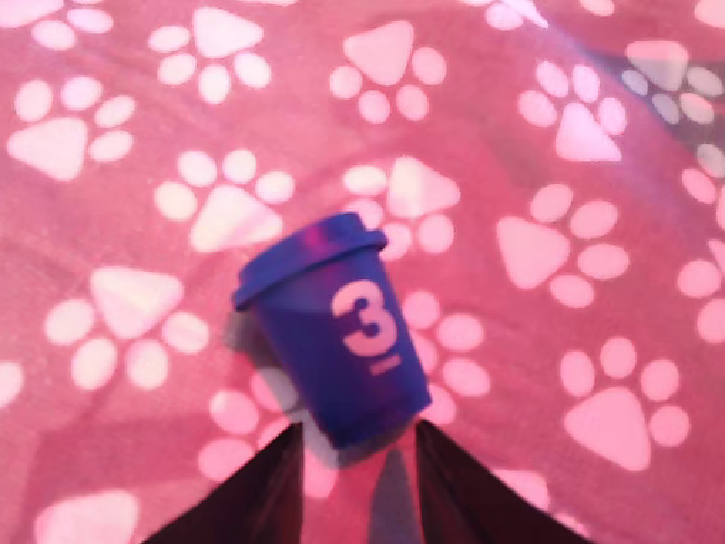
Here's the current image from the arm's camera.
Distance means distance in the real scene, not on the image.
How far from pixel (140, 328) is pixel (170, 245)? Measured in 3D, the distance from pixel (170, 245) to pixel (140, 328) is 2.0 cm.
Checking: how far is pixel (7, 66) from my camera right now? Seen from the camera, pixel (7, 66) lies at a depth of 15.4 cm.
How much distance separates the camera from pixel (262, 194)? Pixel (262, 194) sits 15.2 cm from the camera.
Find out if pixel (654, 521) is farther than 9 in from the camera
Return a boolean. false
